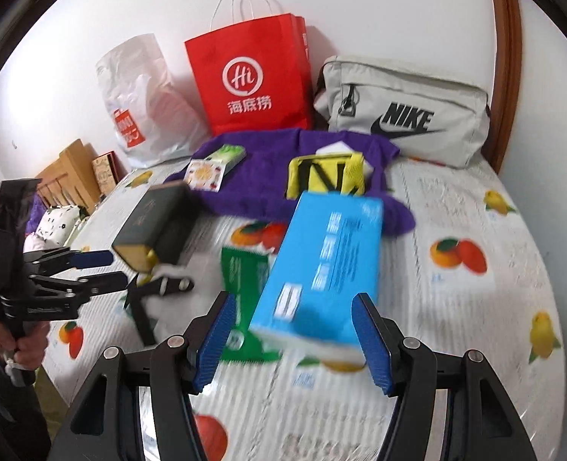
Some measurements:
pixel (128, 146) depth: 0.46 m
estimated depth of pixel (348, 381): 0.16 m
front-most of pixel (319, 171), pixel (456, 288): pixel (456, 288)
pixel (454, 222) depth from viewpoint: 0.26 m
